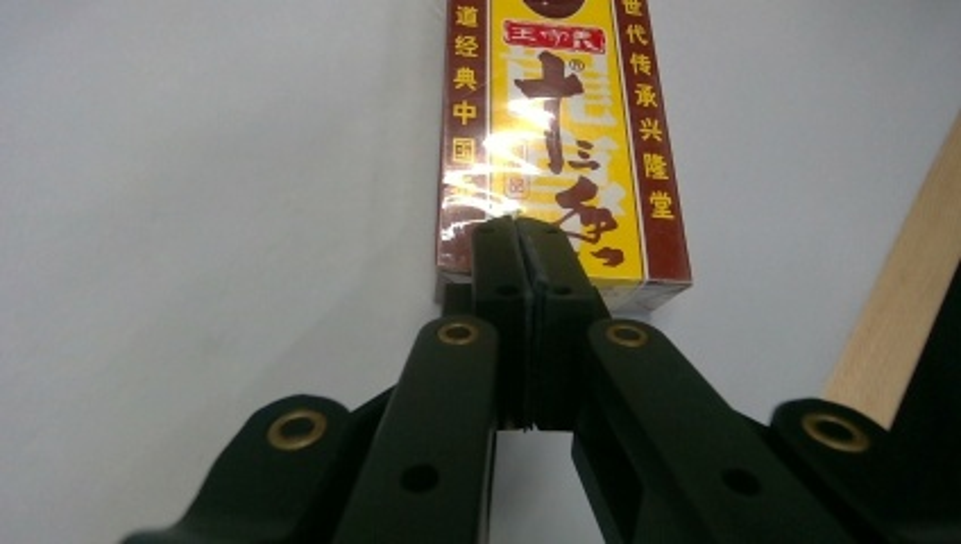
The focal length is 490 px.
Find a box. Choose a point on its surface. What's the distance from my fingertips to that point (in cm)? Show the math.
Where the fingertips would meet: at (524, 280), depth ≈ 11.2 cm
Box: at (556, 146), depth ≈ 11.3 cm
Ahead = object depth − fingertip depth = 11.3 − 11.2 = 0.1 cm
Right of the fingertips ≈ 0.8 cm
Down from the fingertips ≈ -3.1 cm
Straight-line distance = √(ahead² + right² + down²) = √(0.1² + 0.8² + (-3.1)²) = 3.2 cm
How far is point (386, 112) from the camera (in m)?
0.146
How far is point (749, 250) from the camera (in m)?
0.143
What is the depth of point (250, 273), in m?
0.123
